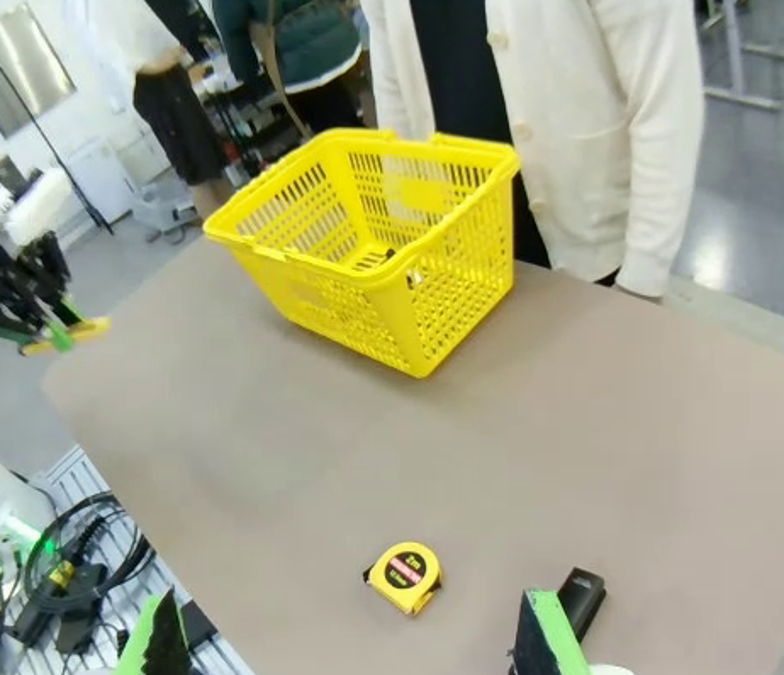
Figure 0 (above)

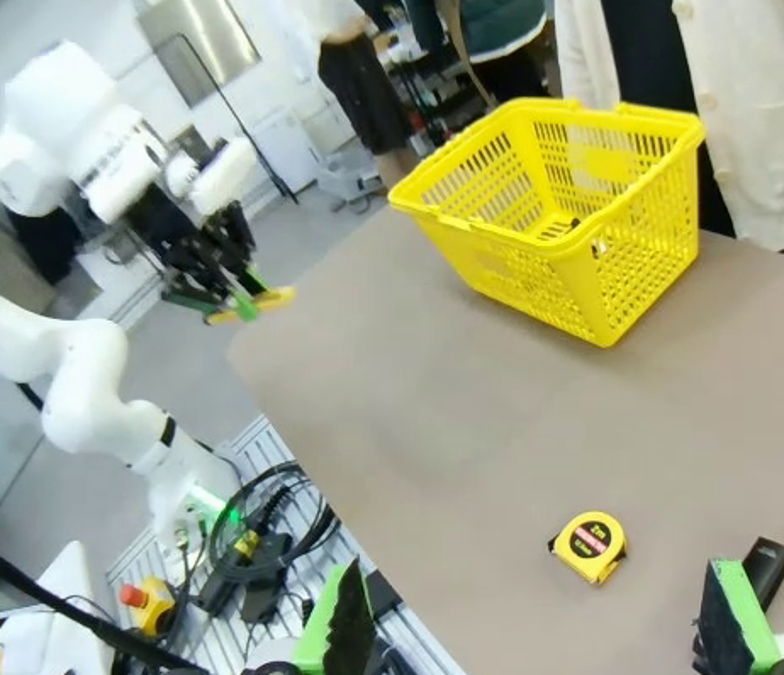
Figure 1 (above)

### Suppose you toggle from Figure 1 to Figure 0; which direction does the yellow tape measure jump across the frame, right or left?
Left.

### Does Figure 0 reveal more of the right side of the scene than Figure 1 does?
Yes.

